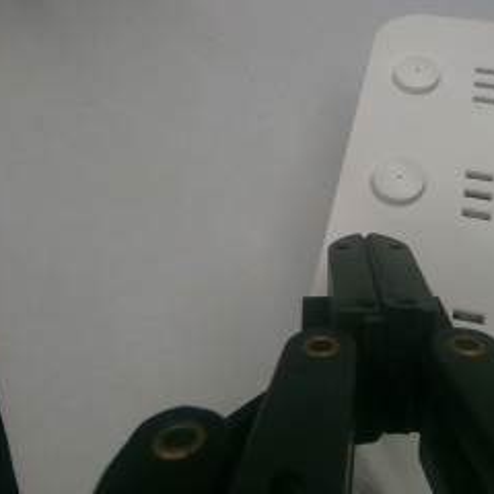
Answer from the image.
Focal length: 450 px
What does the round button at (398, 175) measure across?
~1.4 cm.
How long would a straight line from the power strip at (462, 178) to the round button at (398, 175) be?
~1.8 cm.
